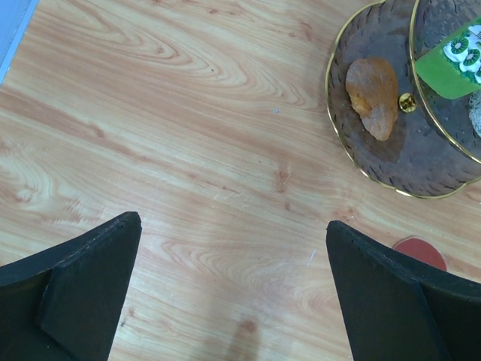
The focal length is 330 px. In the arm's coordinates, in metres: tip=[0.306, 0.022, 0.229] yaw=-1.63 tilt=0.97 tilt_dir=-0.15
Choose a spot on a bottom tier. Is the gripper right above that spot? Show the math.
Bottom tier: pixel (415, 163)
Going straight down, the gripper lands at: (209, 218)
Offset right in the image ≈ 0.252 m
Offset up in the image ≈ 0.071 m
Image right, in the arm's axes = (cos(yaw), sin(yaw)) = (cos(-1.63), sin(-1.63)) = (-0.059, -0.998)
Image up, in the arm's axes = (-sin(yaw), cos(yaw)) = (0.998, -0.059)
Move = offset right · image right + offset up · image up = 0.252 · (-0.059, -0.998) + 0.071 · (0.998, -0.059) = (0.056, -0.256) m
Target = tip + move = (0.306, 0.022) + (0.056, -0.256) = (0.362, -0.234) m
Length of the move = √(0.056² + (-0.256)²) = 0.262 m
Lined up (within 0.02 m)? 0.262 ≥ 0.02, so no
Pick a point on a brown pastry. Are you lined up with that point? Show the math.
Brown pastry: pixel (370, 77)
Going straight down, the gripper lands at: (209, 218)
Offset right in the image ≈ 0.181 m
Offset up in the image ≈ 0.165 m
Image right, in the arm's axes = (cos(yaw), sin(yaw)) = (cos(-1.63), sin(-1.63)) = (-0.059, -0.998)
Image up, in the arm's axes = (-sin(yaw), cos(yaw)) = (0.998, -0.059)
Move = offset right · image right + offset up · image up = 0.181 · (-0.059, -0.998) + 0.165 · (0.998, -0.059) = (0.154, -0.190) m
Target = tip + move = (0.306, 0.022) + (0.154, -0.190) = (0.460, -0.168) m
Length of the move = √(0.154² + (-0.190)²) = 0.245 m
Lined up (within 0.02 m)? 0.245 ≥ 0.02, so no
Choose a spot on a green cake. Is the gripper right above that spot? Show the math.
Green cake: pixel (455, 68)
Going straight down, the gripper lands at: (209, 218)
Offset right in the image ≈ 0.179 m
Offset up in the image ≈ 0.120 m
Image right, in the arm's axes = (cos(yaw), sin(yaw)) = (cos(-1.63), sin(-1.63)) = (-0.059, -0.998)
Image up, in the arm's axes = (-sin(yaw), cos(yaw)) = (0.998, -0.059)
Move = offset right · image right + offset up · image up = 0.179 · (-0.059, -0.998) + 0.120 · (0.998, -0.059) = (0.109, -0.186) m
Target = tip + move = (0.306, 0.022) + (0.109, -0.186) = (0.415, -0.164) m
Length of the move = √(0.109² + (-0.186)²) = 0.216 m
Lined up (within 0.02 m)? 0.216 ≥ 0.02, so no
